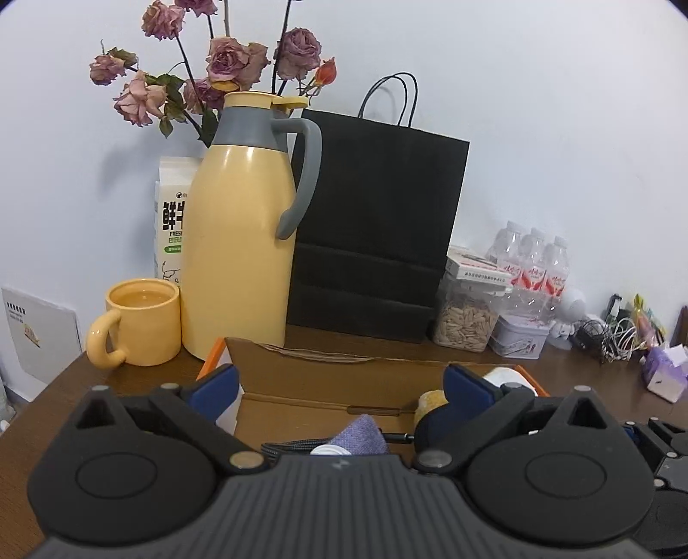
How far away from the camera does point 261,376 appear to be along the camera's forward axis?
0.30 metres

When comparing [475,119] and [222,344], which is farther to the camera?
[475,119]

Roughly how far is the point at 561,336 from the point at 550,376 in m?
0.20

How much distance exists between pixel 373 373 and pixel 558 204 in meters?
0.55

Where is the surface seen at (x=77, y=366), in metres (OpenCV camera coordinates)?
(-0.312, 0.093, 0.274)

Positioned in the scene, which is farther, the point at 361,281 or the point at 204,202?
the point at 361,281

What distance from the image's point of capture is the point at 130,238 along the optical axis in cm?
57.0

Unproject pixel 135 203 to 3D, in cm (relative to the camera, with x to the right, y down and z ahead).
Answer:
(-42.4, -17.3, 54.7)

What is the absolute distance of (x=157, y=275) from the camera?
1.336 feet

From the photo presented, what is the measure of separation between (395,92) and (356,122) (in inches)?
5.70

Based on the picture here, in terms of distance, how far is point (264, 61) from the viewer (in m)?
0.32

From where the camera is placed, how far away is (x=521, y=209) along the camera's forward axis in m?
0.56

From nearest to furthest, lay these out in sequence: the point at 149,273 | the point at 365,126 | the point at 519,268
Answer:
the point at 365,126 → the point at 519,268 → the point at 149,273

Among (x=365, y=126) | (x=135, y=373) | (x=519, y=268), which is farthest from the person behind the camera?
(x=519, y=268)

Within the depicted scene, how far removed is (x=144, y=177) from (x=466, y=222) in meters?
0.64

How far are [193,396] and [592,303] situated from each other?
86.1 cm

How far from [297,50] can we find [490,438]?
411mm

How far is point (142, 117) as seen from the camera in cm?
30.0

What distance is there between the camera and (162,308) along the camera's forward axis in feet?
1.03

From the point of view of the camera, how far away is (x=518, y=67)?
46.0 cm

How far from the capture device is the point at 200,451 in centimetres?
6.3

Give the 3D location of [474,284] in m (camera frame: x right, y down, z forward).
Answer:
(0.198, -0.004, 0.452)

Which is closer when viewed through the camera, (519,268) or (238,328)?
(238,328)
